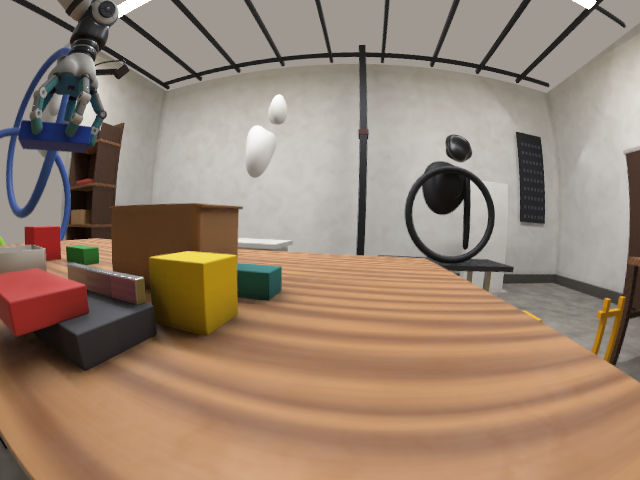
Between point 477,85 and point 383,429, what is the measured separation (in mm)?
6035

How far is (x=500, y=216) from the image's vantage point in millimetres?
3322

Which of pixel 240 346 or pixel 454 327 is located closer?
pixel 240 346

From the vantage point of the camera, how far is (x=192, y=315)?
224 mm

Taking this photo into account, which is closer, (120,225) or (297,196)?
(120,225)

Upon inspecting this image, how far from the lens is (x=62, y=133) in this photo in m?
0.249

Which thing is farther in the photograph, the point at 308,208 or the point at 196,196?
the point at 196,196

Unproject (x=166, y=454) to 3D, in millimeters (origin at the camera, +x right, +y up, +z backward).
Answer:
(-71, -99, -81)

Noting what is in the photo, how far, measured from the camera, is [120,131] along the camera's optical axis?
3.135 meters

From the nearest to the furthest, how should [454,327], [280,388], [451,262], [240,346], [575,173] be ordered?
[280,388] → [240,346] → [454,327] → [451,262] → [575,173]

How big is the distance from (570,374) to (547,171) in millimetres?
6111

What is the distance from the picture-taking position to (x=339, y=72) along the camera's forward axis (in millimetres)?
4561

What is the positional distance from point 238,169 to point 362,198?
8.381 feet

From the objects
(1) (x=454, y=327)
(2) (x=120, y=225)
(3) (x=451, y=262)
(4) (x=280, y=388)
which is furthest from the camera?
(3) (x=451, y=262)

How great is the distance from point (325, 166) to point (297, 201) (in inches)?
32.01

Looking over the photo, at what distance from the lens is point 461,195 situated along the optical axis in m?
2.342

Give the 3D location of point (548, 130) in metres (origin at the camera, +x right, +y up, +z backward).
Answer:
(4.878, 2.338, -3.914)

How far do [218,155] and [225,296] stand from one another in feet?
17.907

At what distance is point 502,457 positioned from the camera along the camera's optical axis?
77mm

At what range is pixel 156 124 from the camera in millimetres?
5115

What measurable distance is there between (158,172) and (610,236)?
29.643 feet

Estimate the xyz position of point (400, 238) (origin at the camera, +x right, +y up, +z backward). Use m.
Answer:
(1.416, 0.026, -4.576)

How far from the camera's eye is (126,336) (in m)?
0.169
